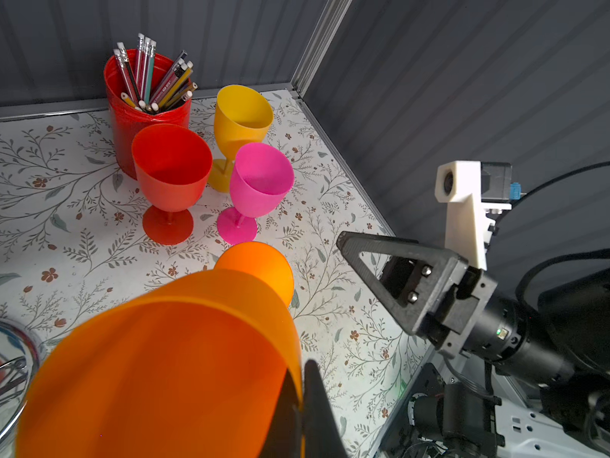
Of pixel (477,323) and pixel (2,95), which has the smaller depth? pixel (477,323)
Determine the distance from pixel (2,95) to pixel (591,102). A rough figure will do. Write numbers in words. nine hundred seventeen millimetres
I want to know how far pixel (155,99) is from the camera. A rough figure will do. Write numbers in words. three hundred seventy-six millimetres
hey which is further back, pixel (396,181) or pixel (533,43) pixel (396,181)
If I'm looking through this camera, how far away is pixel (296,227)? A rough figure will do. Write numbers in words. five hundred forty-one millimetres
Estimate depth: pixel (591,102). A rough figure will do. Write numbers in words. four hundred ten millimetres
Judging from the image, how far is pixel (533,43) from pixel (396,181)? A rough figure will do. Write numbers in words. three hundred thirty-six millimetres
